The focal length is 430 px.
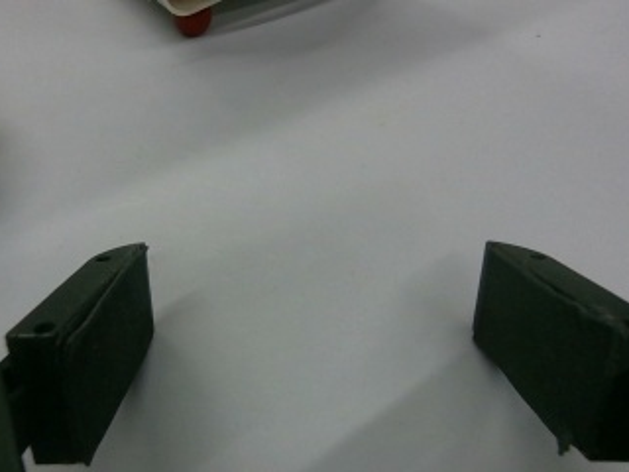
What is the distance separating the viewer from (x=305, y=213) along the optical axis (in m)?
0.13

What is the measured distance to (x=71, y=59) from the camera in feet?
0.55

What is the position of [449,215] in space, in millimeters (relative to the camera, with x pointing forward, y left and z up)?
(130, -39, 6)

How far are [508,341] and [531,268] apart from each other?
15 millimetres

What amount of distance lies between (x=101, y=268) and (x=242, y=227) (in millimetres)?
51

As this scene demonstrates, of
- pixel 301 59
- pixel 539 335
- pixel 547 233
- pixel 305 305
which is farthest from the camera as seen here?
pixel 301 59

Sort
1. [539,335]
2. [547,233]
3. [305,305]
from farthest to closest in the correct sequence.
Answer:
1. [547,233]
2. [305,305]
3. [539,335]

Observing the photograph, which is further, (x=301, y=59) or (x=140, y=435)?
(x=301, y=59)

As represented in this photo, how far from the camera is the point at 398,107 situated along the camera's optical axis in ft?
0.53

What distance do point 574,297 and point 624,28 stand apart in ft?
0.66

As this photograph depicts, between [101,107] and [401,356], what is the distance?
134mm

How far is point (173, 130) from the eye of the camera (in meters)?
0.14

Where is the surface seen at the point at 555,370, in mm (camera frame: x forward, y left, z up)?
(73, -39, -22)

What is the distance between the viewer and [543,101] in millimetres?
169

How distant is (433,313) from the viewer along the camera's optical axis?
109 mm

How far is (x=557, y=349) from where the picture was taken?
0.237 ft

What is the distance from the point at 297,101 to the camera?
0.523ft

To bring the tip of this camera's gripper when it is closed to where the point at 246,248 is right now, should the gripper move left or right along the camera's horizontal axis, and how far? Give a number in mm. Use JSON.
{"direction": "left", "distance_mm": 19}

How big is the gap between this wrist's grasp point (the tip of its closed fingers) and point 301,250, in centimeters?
0.7

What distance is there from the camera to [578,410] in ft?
0.23

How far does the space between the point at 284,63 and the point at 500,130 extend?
0.285ft

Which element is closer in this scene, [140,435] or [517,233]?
[140,435]

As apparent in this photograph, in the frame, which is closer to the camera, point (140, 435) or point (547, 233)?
point (140, 435)

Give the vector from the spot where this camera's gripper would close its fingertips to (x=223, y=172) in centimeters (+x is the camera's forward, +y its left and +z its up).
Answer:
(2.0, 3.0, 2.8)

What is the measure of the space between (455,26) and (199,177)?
0.14m

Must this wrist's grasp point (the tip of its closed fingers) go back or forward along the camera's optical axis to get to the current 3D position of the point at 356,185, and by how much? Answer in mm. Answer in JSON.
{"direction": "forward", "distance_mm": 20}

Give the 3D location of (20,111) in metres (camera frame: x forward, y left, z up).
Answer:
(0.147, 0.107, 0.046)
